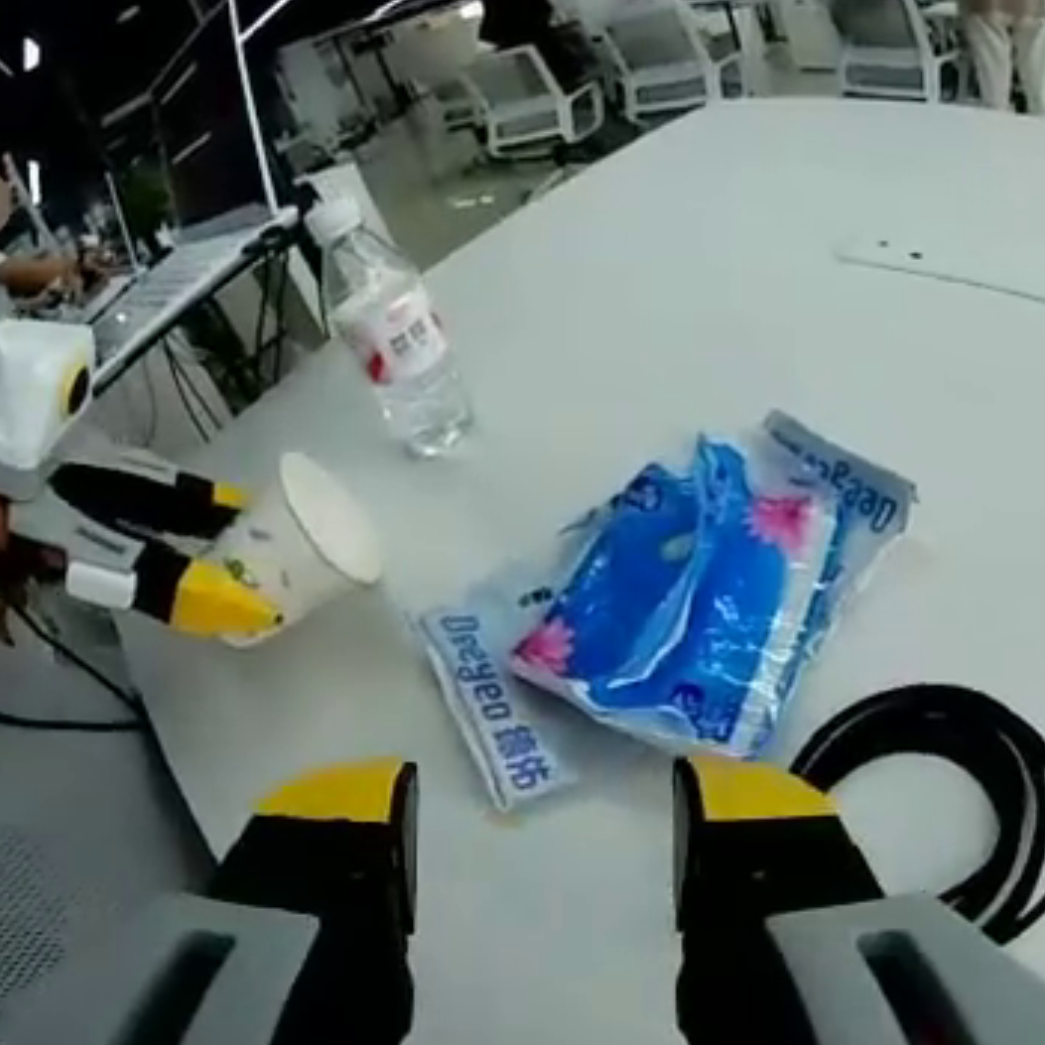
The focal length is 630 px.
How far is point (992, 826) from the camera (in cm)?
14.6
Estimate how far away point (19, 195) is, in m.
3.033
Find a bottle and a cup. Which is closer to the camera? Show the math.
Bottle: pixel (382, 314), depth ≈ 34.2 cm
Cup: pixel (302, 546), depth ≈ 25.3 cm
Depths: 25.3 < 34.2
Closer to the camera: cup
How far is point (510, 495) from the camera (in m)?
0.358
